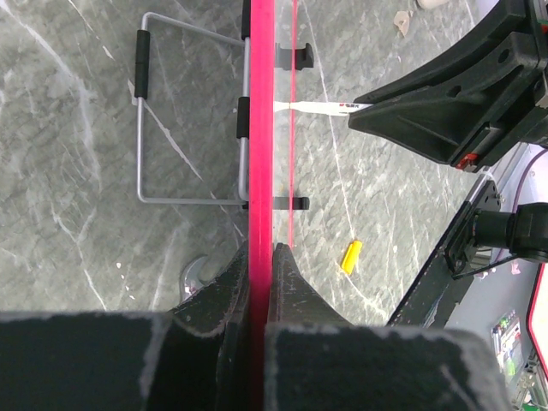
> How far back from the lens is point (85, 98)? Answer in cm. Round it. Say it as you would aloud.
twenty-eight centimetres
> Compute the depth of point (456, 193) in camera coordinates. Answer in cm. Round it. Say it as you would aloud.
sixty-two centimetres
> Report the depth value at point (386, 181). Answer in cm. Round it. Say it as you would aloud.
fifty centimetres
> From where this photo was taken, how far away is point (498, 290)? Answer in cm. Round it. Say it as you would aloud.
seventy-three centimetres
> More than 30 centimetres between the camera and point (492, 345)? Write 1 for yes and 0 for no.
1
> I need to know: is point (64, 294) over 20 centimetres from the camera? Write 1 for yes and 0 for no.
1
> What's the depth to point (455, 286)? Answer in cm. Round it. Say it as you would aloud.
sixty-two centimetres
